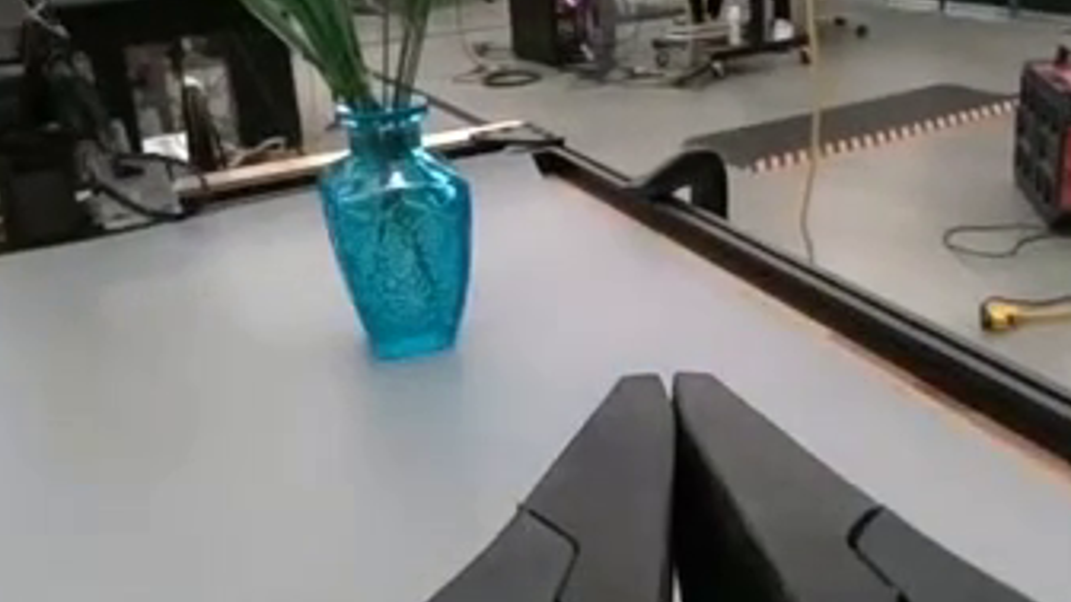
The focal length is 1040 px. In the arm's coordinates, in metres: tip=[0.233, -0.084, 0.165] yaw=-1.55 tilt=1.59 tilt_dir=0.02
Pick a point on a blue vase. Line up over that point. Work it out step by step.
Blue vase: pixel (400, 195)
Spot straight below the gripper: below the image
Offset right in the image: about -0.104 m
Offset up in the image: about 0.401 m
Image right, in the arm's axes = (cos(yaw), sin(yaw)) = (cos(-1.55), sin(-1.55)) = (0.021, -1.000)
Image up, in the arm's axes = (-sin(yaw), cos(yaw)) = (1.000, 0.021)
Move = offset right * image right + offset up * image up = -0.104 * (0.021, -1.000) + 0.401 * (1.000, 0.021) = (0.399, 0.112) m
New position = tip + move = (0.233, -0.084) + (0.399, 0.112) = (0.632, 0.028) m
Distance to move = sqrt(0.399^2 + 0.112^2) = 0.414 m
Lined up before moving (within 0.02 m)? 0.414 >= 0.02, so no
